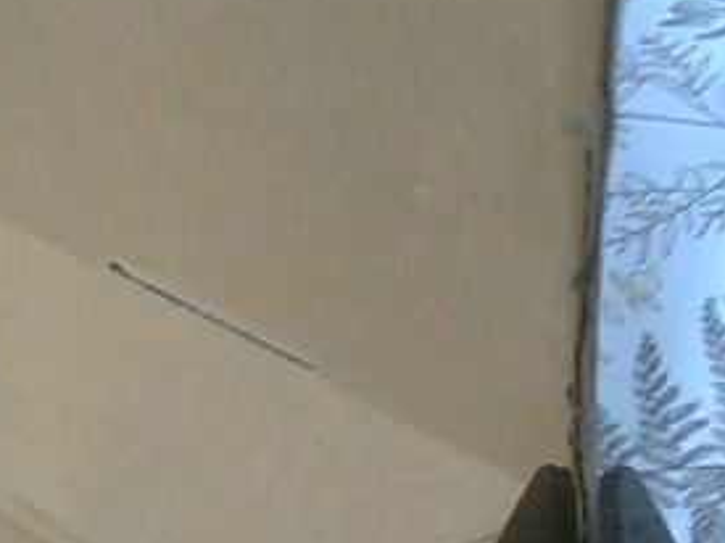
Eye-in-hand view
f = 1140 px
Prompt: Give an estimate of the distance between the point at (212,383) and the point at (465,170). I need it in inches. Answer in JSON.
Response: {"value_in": 3.4}

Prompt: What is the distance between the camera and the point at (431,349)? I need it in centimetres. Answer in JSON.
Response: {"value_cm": 20.1}

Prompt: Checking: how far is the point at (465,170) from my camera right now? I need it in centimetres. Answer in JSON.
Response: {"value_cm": 17.1}

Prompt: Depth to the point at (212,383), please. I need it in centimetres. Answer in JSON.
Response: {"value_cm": 23.5}

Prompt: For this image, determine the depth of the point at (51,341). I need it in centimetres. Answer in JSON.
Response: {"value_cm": 25.2}

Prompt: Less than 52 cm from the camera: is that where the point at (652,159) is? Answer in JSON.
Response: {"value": true}

